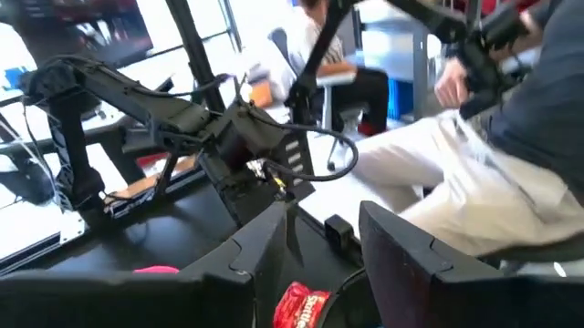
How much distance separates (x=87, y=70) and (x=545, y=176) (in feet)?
2.999

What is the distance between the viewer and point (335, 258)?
500 millimetres

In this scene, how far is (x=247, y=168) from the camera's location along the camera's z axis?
0.401 metres

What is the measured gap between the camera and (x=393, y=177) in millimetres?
971

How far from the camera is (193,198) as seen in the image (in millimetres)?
742

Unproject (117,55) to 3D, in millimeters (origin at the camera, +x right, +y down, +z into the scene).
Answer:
(-584, -369, 962)

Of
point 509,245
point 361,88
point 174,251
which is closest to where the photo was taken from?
point 174,251

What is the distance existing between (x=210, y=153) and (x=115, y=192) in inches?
21.96

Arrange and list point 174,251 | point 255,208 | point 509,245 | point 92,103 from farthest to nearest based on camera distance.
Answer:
point 509,245, point 174,251, point 92,103, point 255,208

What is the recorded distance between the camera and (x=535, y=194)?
66.0cm

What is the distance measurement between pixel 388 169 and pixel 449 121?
24.1cm

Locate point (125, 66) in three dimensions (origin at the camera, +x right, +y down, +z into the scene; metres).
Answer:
(-0.575, -0.341, 0.995)

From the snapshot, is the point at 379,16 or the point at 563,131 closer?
the point at 563,131

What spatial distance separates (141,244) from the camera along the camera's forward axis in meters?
0.640

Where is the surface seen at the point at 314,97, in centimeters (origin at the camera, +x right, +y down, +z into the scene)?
(5.8, -20.5, 87.7)

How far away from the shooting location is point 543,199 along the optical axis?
2.136 ft

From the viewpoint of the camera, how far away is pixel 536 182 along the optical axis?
66.4 centimetres

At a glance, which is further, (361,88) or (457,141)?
(361,88)

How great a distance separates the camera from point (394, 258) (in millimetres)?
77

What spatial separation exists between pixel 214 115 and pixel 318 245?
28.6 cm

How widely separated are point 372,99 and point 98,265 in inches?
66.99

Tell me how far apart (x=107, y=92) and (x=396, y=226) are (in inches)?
18.54
